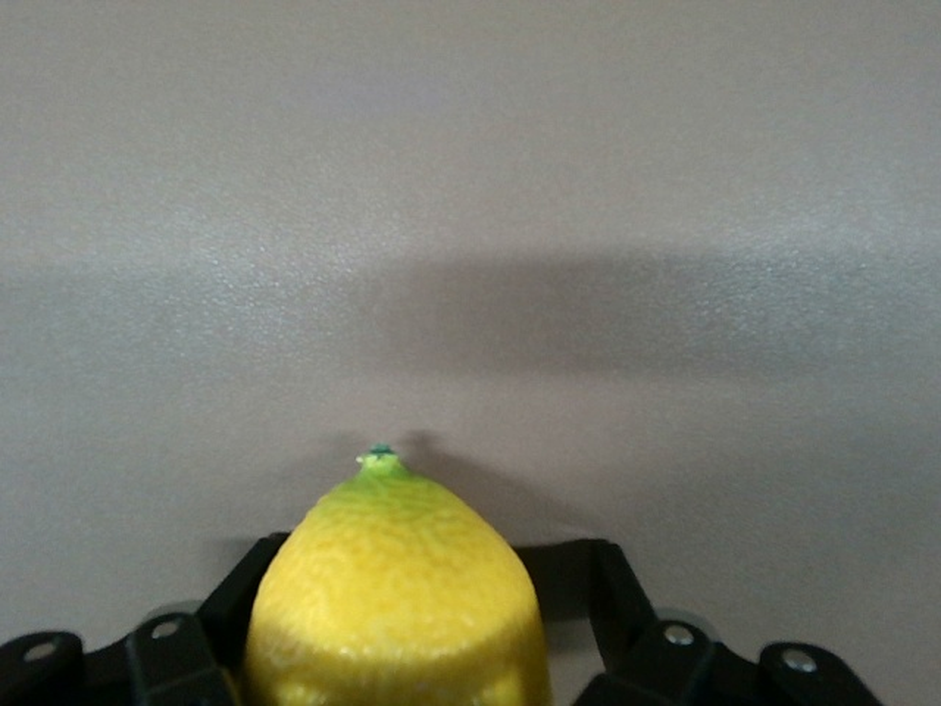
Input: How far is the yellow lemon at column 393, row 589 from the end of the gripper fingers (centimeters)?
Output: 6.6 cm
